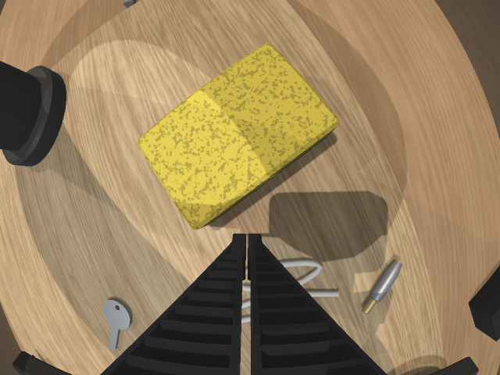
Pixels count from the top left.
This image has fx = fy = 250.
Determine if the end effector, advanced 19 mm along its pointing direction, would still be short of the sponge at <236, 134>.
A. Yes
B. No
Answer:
B
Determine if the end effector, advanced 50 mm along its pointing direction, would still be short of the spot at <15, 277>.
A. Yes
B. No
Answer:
B
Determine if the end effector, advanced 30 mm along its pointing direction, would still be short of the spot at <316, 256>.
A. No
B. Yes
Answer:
A
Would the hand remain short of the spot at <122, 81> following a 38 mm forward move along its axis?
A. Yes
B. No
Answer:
A
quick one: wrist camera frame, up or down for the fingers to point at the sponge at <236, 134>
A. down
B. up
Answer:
B
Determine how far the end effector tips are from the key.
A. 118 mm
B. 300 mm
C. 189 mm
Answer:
A
